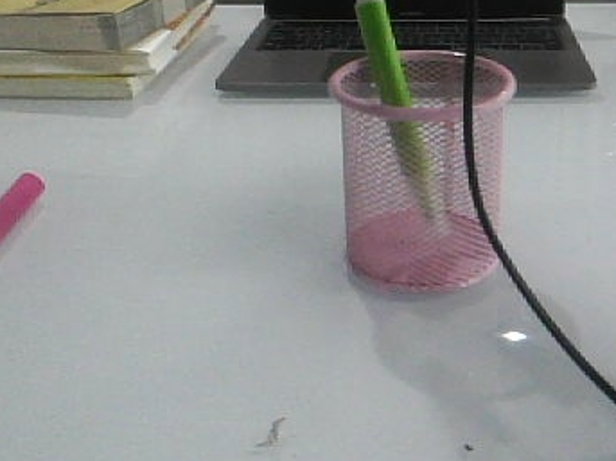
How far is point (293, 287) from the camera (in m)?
0.447
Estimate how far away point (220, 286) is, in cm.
44.9
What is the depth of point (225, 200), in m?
0.538
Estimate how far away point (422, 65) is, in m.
0.469
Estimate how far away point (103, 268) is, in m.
0.465
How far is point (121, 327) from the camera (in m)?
0.415
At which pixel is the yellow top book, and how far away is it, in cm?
(26, 8), 72.6 cm
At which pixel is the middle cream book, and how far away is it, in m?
(144, 54), 0.698 m
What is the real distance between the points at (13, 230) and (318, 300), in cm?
18.4
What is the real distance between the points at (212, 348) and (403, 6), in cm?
55.2
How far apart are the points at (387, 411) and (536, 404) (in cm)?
6.1
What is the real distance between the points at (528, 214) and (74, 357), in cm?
25.6
